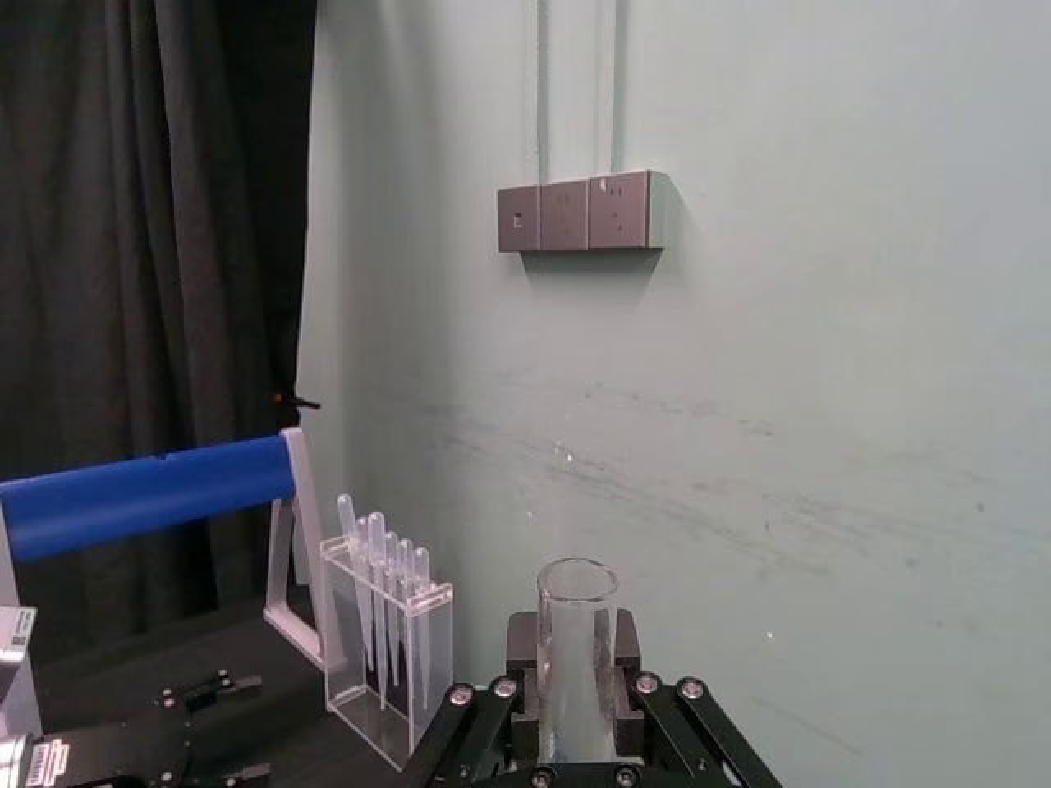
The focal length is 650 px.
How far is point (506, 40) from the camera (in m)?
0.898
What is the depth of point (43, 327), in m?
1.058
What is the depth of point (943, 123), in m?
0.540
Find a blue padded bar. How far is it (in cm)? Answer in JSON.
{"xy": [71, 509], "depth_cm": 58.0}
